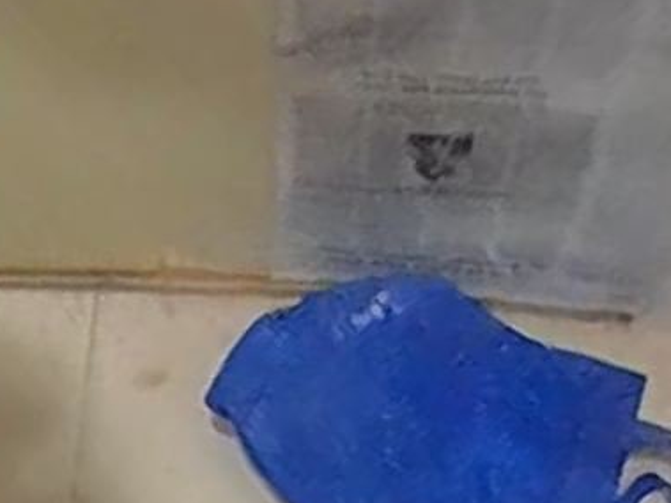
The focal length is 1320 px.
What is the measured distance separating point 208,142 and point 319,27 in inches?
5.51

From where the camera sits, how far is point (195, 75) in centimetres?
84.8

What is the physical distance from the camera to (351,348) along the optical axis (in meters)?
0.96

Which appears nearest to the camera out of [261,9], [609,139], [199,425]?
[261,9]

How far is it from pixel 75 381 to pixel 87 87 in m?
0.24

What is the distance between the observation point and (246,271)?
1.00 m

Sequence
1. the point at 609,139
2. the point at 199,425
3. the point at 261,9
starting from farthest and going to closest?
the point at 199,425 > the point at 609,139 > the point at 261,9

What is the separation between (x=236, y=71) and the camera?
0.84 m

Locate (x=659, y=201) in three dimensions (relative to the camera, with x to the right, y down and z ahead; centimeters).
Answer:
(21.9, -3.5, 92.4)

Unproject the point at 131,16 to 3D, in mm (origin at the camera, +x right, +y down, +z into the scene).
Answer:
(-127, -147, 814)

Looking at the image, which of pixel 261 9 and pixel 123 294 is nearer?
pixel 261 9

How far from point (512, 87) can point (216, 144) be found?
0.665ft

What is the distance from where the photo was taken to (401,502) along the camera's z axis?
0.93 metres

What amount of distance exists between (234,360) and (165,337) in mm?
81

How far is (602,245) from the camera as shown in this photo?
3.134ft

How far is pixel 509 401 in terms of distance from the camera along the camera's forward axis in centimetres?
97.5

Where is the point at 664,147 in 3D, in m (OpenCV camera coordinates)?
(0.214, -0.068, 0.885)

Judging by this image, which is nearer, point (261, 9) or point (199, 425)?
point (261, 9)

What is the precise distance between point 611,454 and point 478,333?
0.412 ft

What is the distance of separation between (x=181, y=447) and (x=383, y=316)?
0.580 ft

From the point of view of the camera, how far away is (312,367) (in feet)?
3.14

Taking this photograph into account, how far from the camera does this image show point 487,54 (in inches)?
31.39

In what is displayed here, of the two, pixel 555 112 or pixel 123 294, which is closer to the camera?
pixel 555 112
